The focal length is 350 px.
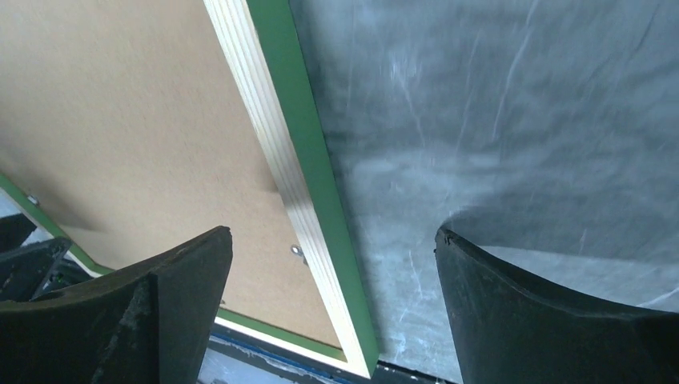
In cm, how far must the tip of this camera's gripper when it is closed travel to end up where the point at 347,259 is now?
3.5

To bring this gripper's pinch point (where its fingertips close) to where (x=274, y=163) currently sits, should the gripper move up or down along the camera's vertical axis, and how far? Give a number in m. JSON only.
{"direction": "up", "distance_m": 0.029}

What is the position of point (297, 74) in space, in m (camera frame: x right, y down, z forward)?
(-0.017, -0.040, 0.119)

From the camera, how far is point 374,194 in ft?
0.497

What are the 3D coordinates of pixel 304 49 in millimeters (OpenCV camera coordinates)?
(-14, -48, 118)

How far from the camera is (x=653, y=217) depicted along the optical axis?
0.357 ft

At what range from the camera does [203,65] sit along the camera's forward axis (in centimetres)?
13.5

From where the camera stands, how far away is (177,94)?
0.500 feet

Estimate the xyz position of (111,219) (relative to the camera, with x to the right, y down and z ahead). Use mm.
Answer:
(-192, 24, 282)

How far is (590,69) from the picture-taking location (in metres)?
0.090

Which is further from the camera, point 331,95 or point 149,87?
point 149,87

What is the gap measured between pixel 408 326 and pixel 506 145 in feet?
0.474

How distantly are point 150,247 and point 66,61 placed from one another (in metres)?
0.161

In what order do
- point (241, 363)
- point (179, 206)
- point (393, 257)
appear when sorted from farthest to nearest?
point (241, 363) → point (179, 206) → point (393, 257)

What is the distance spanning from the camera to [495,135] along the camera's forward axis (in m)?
0.112

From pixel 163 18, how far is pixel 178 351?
0.383 feet

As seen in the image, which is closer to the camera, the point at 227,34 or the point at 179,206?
the point at 227,34

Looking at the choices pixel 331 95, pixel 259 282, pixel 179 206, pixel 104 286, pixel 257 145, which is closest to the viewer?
pixel 104 286

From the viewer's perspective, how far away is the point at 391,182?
0.143 metres

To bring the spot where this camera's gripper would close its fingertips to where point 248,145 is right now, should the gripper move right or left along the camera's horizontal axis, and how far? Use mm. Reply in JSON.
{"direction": "left", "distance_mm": 38}

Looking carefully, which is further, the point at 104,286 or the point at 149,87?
the point at 149,87

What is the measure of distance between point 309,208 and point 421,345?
140mm

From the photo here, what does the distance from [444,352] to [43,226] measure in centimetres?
39.4

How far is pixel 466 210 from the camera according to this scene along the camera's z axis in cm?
13.7

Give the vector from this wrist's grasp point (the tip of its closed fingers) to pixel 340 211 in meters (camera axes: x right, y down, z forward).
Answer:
(0.003, -0.009, 0.014)

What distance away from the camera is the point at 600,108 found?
3.73 inches

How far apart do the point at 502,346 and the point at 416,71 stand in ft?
0.265
